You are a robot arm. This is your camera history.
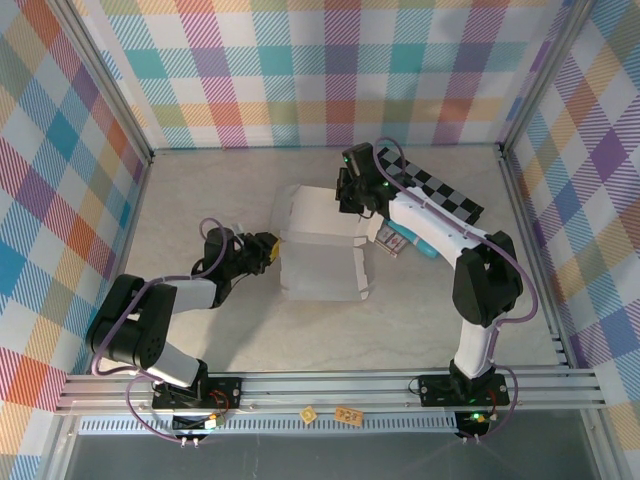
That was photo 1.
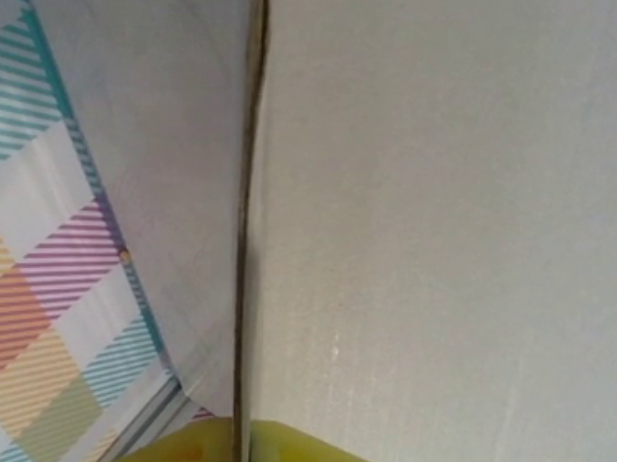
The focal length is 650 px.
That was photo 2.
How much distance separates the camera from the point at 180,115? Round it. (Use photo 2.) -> 36 cm.
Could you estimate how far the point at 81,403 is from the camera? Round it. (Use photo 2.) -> 65 cm.
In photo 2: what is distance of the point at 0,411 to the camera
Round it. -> 55 cm.
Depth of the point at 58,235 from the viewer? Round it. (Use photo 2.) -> 52 cm.
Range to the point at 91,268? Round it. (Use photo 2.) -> 57 cm.
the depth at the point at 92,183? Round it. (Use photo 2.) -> 53 cm.
